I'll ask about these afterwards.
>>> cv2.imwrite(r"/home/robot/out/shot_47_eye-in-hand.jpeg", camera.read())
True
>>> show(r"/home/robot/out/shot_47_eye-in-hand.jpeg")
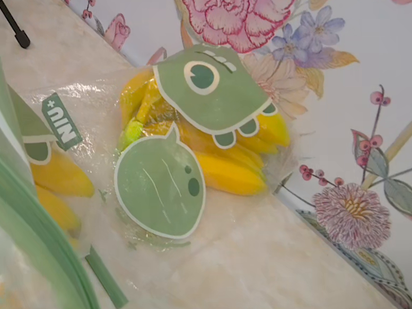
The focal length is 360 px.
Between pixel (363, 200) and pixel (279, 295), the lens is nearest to pixel (279, 295).
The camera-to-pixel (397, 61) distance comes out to 457 mm.
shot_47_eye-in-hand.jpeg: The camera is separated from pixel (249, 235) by 442 mm.
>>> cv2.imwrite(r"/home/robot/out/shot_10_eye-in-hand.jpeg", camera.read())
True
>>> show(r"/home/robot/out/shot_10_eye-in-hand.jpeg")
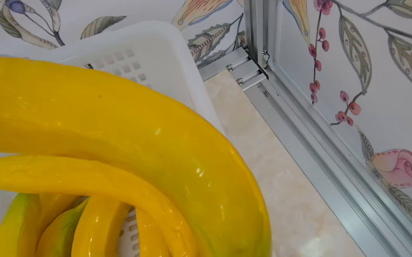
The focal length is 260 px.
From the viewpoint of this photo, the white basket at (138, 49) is 278 mm away.
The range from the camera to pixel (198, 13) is 335 mm.
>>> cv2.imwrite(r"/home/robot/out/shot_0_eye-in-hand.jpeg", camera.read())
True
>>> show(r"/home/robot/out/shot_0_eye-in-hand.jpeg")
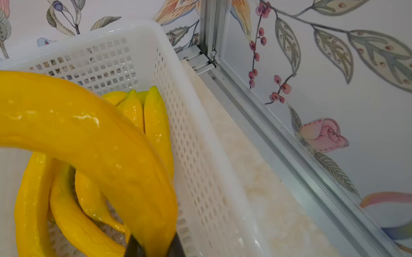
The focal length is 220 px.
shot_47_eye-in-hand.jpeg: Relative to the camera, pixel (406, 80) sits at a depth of 457 mm.
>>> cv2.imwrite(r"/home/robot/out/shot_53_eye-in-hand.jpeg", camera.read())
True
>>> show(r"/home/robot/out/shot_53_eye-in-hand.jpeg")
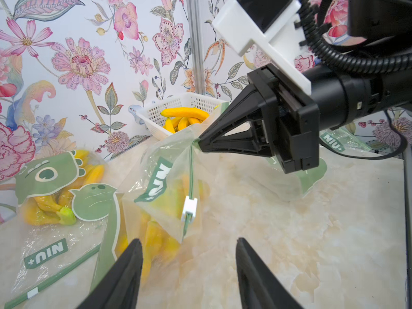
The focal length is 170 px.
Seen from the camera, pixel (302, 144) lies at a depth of 146 mm.
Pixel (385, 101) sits 151 mm from the camera.
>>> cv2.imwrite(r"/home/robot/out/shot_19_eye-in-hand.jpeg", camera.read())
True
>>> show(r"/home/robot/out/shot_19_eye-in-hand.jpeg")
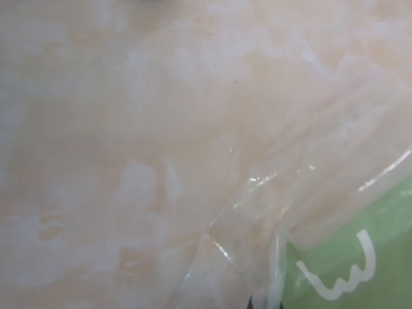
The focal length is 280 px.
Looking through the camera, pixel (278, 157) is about 113 mm away.
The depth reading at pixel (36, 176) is 114 mm.
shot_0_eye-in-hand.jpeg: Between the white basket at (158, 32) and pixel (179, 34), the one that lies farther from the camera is pixel (179, 34).
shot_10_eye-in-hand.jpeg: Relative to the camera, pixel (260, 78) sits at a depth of 372 mm.
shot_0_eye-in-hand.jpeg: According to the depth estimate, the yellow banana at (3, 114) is 51 mm from the camera.
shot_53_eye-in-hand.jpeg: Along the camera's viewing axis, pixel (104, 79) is 522 mm out.
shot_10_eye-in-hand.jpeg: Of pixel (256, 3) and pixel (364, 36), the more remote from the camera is pixel (256, 3).
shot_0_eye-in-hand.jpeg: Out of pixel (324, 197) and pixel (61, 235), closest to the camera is pixel (61, 235).
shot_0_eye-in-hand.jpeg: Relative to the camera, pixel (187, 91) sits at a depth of 238 mm.
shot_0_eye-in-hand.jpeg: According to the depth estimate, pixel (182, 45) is 436 mm from the camera.
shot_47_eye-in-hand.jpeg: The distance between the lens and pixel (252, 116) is 454 mm.
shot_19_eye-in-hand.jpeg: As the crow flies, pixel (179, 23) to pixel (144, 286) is 97 mm.
